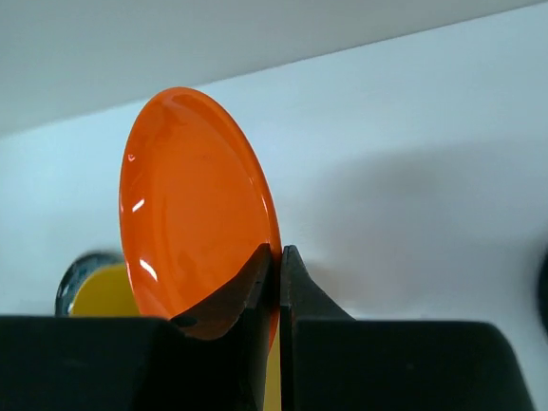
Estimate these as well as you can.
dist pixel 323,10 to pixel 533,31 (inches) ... 7.6
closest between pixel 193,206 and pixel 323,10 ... pixel 193,206
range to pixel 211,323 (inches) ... 2.9
